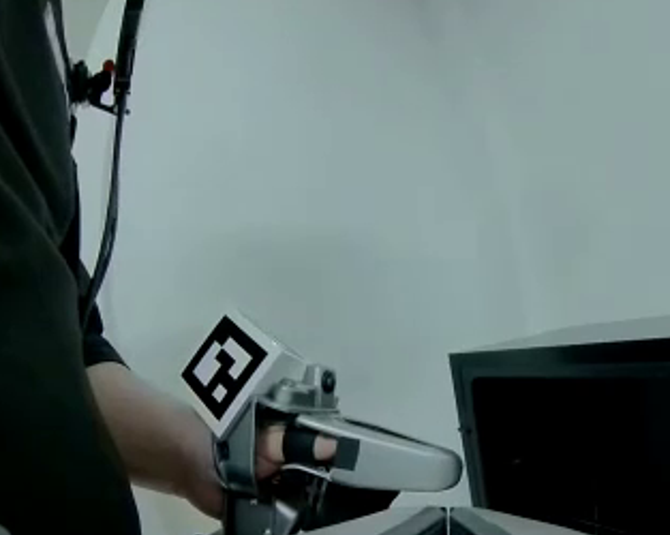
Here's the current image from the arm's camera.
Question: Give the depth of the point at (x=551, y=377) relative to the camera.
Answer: Around 0.26m

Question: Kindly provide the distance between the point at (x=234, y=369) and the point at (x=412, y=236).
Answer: Around 0.74m

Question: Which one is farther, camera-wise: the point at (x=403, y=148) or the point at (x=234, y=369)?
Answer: The point at (x=403, y=148)

